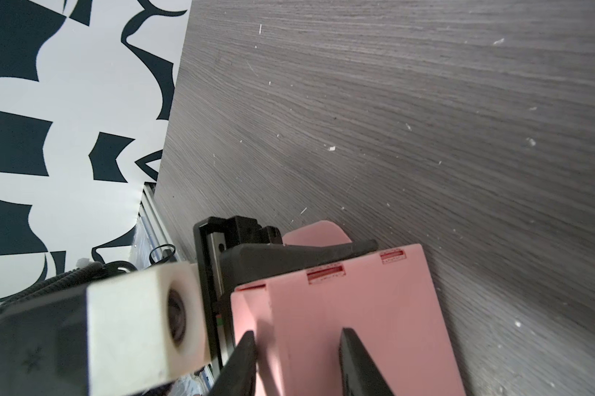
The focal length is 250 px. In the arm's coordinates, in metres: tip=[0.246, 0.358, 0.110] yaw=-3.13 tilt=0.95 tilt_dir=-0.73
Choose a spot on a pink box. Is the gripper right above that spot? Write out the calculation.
Pink box: at (373, 294)
Where the gripper would land: (296, 341)
Offset right in the image: about 0.013 m
Offset up in the image: about 0.013 m
Image right, in the arm's axes = (cos(yaw), sin(yaw)) = (cos(-3.13), sin(-3.13)) = (-1.000, -0.012)
Image up, in the arm's axes = (-sin(yaw), cos(yaw)) = (0.012, -1.000)
Move = offset right * image right + offset up * image up = 0.013 * (-1.000, -0.012) + 0.013 * (0.012, -1.000) = (-0.013, -0.013) m
Target = tip + move = (0.246, 0.358) + (-0.013, -0.013) = (0.233, 0.345) m
Length of the move = sqrt((-0.013)^2 + (-0.013)^2) = 0.018 m
Lined up (within 0.02 m)? 0.018 < 0.02, so yes
